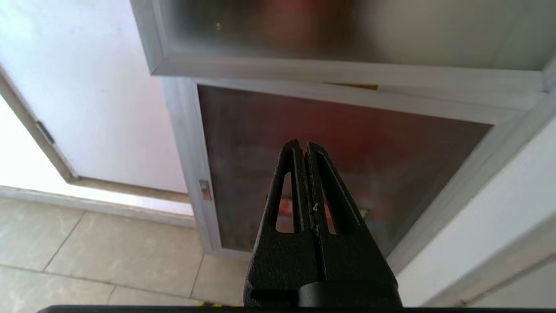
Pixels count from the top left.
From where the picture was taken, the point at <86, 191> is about 47.4in away.
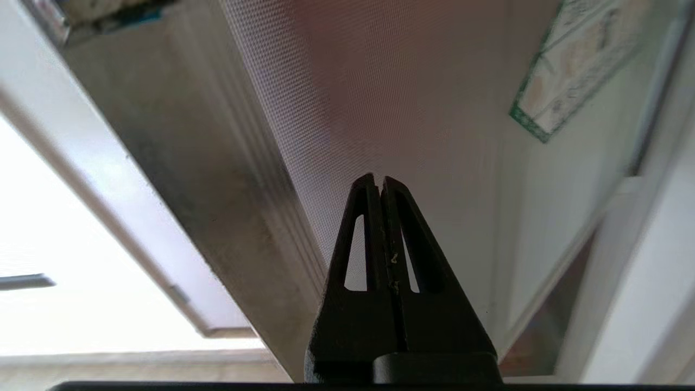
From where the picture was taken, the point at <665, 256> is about 22.4in away.
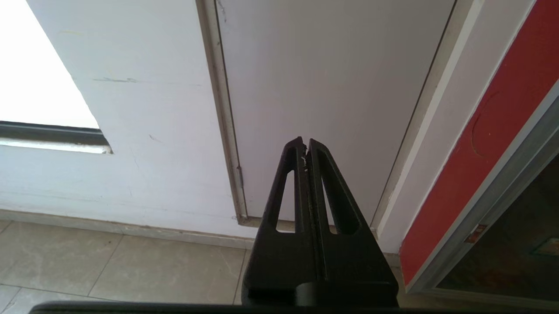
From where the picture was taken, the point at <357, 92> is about 28.3in away.
